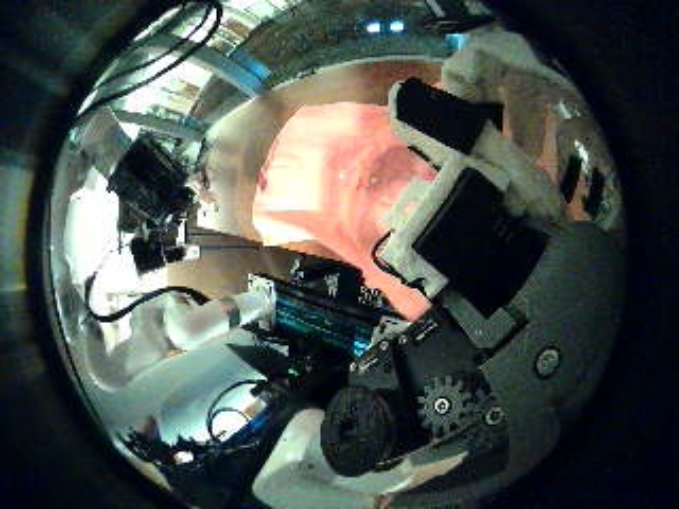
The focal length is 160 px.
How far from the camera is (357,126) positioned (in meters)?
0.311

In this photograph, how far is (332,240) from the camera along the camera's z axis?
1.145 ft

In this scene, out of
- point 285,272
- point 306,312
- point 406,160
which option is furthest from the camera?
point 285,272

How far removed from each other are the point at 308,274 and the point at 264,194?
0.294m

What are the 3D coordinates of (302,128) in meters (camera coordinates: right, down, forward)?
(-0.086, -0.336, 0.369)

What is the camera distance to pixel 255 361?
1.193 ft

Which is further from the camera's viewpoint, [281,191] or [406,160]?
[281,191]

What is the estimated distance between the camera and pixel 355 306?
39.6 cm

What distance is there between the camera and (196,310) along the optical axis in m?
0.307

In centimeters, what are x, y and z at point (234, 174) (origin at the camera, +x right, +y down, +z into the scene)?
(-37.8, -28.7, 51.2)

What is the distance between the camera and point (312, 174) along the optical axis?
0.365 meters

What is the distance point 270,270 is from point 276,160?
1235mm

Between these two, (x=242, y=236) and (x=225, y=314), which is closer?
(x=225, y=314)

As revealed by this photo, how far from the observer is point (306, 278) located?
52.6cm

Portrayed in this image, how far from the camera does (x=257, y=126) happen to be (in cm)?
46.3

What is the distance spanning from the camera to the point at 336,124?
33.2 cm

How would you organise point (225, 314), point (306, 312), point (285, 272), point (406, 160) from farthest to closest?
point (285, 272) > point (306, 312) > point (225, 314) > point (406, 160)

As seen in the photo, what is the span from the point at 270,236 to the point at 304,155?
9.28 inches

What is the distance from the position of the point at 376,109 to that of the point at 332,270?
59.3 cm

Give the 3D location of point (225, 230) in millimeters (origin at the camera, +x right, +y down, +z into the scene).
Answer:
(-410, -77, 534)

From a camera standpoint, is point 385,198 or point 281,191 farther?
point 281,191

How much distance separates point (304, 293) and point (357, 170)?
0.355 m

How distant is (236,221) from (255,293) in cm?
25.8
